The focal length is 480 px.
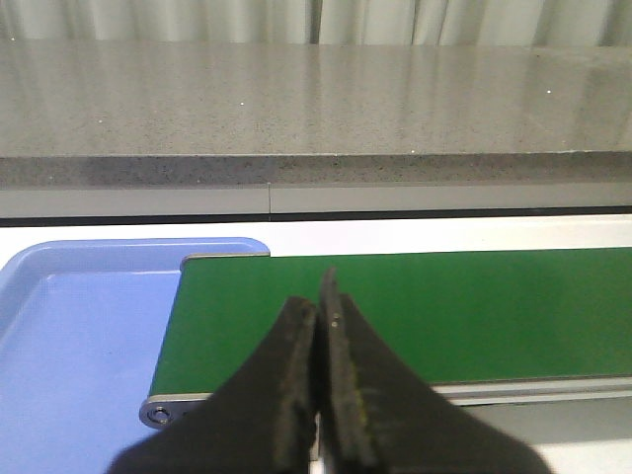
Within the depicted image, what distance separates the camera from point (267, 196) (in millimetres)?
610

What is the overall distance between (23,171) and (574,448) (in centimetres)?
60.6

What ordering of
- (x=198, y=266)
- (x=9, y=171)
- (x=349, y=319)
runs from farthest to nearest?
(x=9, y=171)
(x=198, y=266)
(x=349, y=319)

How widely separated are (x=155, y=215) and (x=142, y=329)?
202 mm

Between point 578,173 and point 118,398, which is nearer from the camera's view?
point 118,398

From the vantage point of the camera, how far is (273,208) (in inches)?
24.50

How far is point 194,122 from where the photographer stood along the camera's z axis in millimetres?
665

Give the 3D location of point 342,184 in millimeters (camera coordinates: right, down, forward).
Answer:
(32, -39, 604)

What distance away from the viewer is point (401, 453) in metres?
0.06

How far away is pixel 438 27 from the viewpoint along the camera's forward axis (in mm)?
1163

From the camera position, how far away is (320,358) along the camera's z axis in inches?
4.10

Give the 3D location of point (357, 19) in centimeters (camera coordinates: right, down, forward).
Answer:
(9.7, -46.0, 114.4)

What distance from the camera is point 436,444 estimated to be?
0.06 meters

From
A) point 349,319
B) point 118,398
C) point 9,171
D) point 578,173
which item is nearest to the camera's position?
point 349,319

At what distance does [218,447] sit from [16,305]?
0.49 meters

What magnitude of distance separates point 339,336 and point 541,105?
75.0 centimetres

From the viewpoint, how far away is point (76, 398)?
0.38 m

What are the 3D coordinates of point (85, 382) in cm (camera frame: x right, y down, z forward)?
(-18.7, 13.5, 39.5)

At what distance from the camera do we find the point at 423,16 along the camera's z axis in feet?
3.76

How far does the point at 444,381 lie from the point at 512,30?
3.597ft

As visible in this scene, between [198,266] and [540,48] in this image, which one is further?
[540,48]

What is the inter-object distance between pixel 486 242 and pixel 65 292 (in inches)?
18.55

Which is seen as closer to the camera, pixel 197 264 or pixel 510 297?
pixel 510 297
